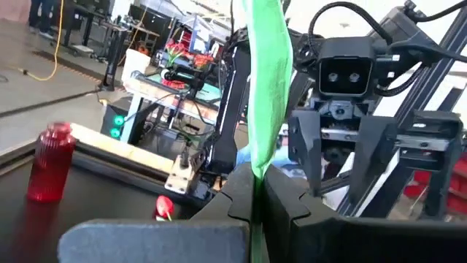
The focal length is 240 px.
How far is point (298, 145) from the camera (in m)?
0.223
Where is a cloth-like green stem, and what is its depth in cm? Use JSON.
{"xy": [264, 88], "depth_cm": 8.9}
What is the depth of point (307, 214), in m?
0.061
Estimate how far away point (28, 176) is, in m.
0.434
